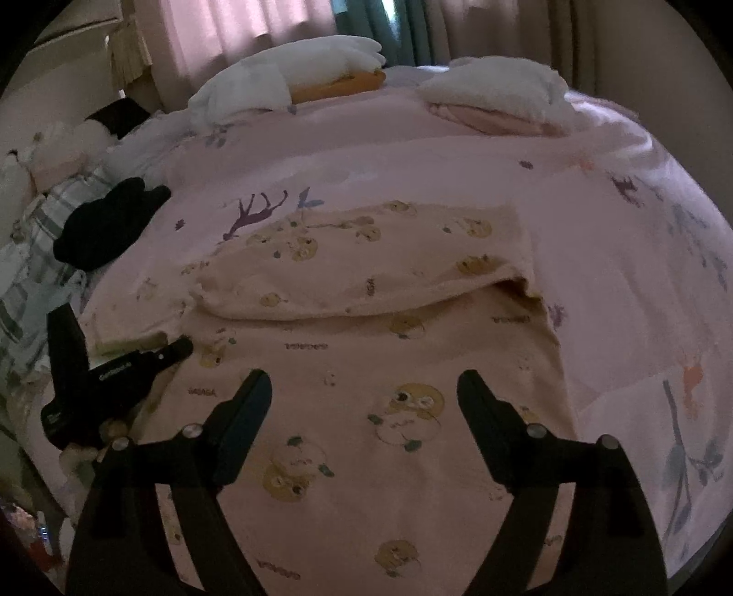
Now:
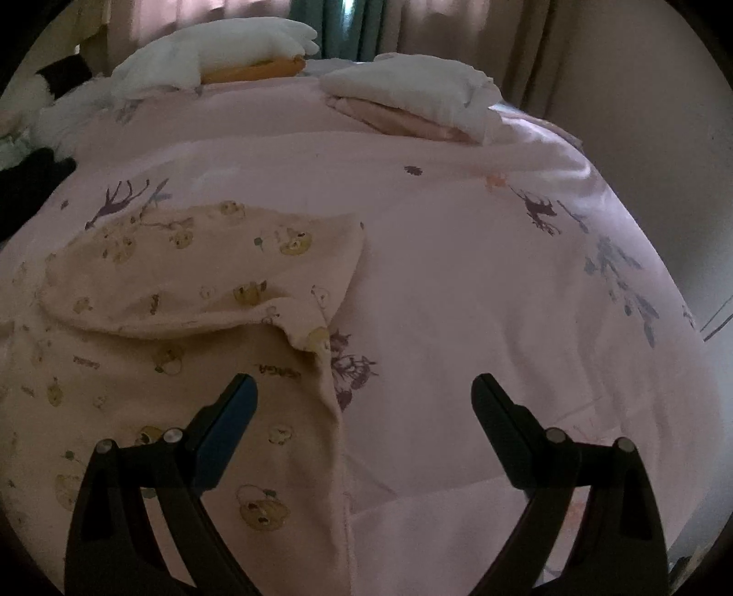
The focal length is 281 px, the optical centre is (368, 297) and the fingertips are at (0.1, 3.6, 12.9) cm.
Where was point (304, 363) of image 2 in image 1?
[530, 308]
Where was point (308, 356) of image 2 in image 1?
[535, 301]
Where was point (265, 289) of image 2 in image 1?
[487, 260]
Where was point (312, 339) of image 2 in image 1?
[537, 289]
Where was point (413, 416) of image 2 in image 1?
[593, 339]
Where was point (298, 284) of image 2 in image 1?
[505, 256]
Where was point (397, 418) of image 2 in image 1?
[586, 342]
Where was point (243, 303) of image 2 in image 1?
[468, 273]
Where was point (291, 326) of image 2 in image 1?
[528, 279]
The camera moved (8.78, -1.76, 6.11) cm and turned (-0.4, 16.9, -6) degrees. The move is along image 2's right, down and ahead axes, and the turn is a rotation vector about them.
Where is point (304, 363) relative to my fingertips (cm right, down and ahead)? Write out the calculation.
In image 1: (530, 308)
Lens distortion: too large to triangulate
Depth ≈ 14.2 cm
Right of the camera ≈ -3.3 cm
Down from the camera ≈ 3.5 cm
Offset = (right, down, depth) - fingertips = (-3.3, 3.5, 14.2) - (0.1, 3.6, 12.9) = (-3.4, -0.1, 1.3) cm
Between the fingers? maybe
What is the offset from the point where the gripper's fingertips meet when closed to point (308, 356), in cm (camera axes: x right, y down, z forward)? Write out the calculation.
In image 1: (535, 301)
Lens distortion: too large to triangulate
Depth ≈ 14.2 cm
Right of the camera = (x - centre x) * depth / focal length = (308 - 368) * 14.2 / 281 = -3.0 cm
Down from the camera = (y - centre y) * depth / focal length = (356 - 297) * 14.2 / 281 = 3.0 cm
Offset = (right, down, depth) - fingertips = (-3.0, 3.0, 14.2) - (0.1, 3.6, 12.9) = (-3.1, -0.6, 1.3) cm
Between the fingers? maybe
